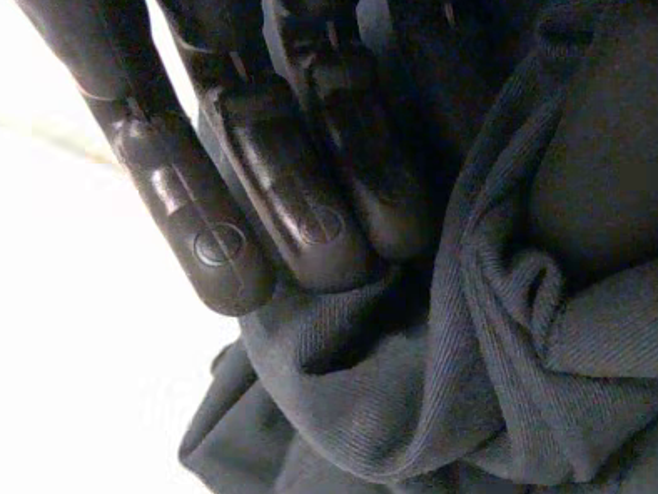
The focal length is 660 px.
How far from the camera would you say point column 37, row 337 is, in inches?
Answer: Roughly 16.3in.
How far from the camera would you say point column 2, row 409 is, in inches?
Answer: Roughly 14.6in.
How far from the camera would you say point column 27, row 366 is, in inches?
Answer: Roughly 15.6in.
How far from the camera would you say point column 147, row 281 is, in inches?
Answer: Roughly 18.4in.
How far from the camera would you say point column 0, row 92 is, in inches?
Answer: Roughly 19.1in.
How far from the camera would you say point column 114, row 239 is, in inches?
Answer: Roughly 18.9in.
